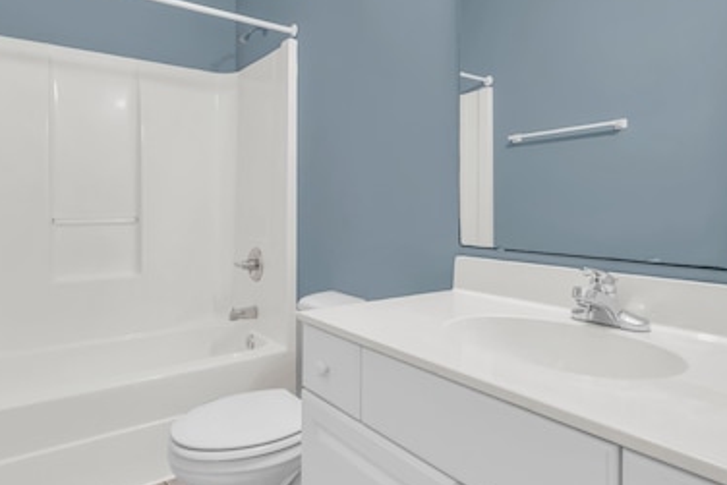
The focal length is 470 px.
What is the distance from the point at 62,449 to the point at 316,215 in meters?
1.22

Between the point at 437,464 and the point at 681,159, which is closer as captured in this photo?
the point at 437,464

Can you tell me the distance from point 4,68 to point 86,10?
0.48m

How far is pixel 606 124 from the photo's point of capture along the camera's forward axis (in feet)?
3.50

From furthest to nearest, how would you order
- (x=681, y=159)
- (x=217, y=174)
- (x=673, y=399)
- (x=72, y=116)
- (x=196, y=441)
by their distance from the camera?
(x=217, y=174) → (x=72, y=116) → (x=196, y=441) → (x=681, y=159) → (x=673, y=399)

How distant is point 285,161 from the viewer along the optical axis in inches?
82.5

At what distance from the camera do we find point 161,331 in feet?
7.97

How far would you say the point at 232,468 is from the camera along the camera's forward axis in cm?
131

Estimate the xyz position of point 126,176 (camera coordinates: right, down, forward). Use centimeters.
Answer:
(-121, -34, 232)

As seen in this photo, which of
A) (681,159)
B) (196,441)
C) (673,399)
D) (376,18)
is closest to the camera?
(673,399)

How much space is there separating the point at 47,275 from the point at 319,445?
5.83 ft

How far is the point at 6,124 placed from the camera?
2000mm

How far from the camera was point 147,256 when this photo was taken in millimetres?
2401

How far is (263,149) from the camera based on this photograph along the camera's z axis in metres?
2.29

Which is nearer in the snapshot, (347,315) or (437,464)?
(437,464)

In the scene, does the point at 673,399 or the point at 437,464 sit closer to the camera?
the point at 673,399

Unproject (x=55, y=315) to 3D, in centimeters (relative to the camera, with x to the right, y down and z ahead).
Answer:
(-144, 33, 218)

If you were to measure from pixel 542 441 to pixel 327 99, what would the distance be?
61.0 inches

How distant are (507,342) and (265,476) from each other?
768 millimetres

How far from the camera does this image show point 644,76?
3.27 feet

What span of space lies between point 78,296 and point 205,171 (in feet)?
2.88

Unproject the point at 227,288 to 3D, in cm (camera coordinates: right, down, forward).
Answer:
(-77, 24, 265)

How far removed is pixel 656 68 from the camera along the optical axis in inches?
38.6
